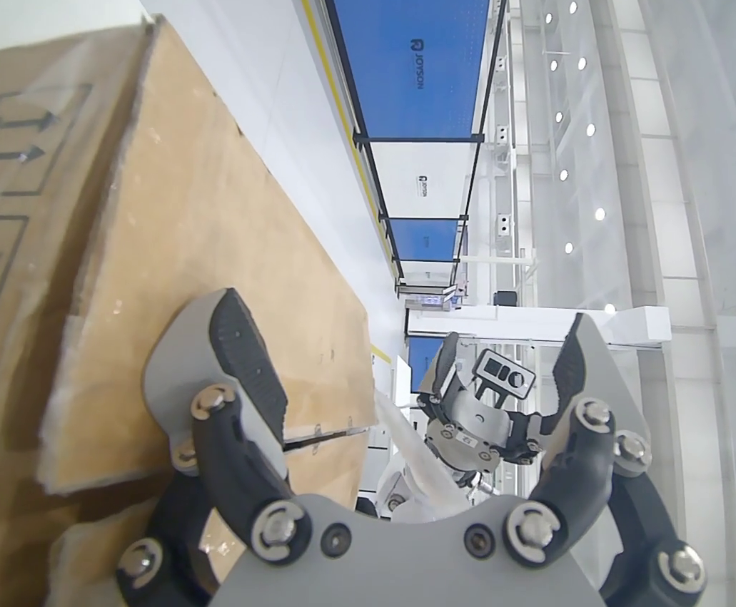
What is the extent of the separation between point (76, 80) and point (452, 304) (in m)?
6.494

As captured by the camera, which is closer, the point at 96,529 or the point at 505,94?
the point at 96,529

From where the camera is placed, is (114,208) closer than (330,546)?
No

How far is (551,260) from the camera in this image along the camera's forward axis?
240.07 inches

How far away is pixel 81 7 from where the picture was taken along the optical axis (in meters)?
0.220

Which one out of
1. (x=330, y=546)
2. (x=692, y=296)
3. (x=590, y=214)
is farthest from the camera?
(x=590, y=214)

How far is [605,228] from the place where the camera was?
5090 mm

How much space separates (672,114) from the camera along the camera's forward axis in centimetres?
418.8

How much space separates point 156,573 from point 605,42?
7855 millimetres

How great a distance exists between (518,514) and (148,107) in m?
0.126

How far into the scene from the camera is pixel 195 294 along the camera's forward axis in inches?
4.29

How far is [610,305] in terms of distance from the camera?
492.3 cm

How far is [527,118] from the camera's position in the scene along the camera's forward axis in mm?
6305

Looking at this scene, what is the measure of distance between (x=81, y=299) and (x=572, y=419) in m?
0.113

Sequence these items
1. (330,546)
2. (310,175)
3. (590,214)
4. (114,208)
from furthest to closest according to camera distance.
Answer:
(590,214) → (310,175) → (114,208) → (330,546)

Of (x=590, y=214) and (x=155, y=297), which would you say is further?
(x=590, y=214)

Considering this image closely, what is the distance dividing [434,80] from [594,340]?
283.8 centimetres

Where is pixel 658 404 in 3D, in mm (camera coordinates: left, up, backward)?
(-3994, -1408, -4174)

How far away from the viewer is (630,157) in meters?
4.662

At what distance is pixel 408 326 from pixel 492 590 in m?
6.562

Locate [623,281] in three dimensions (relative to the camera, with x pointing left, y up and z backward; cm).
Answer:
(-389.1, 33.6, -474.1)

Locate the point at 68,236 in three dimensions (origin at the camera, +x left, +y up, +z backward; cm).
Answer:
(6.5, 1.4, -7.8)

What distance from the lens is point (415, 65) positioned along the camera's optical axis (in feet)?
7.549
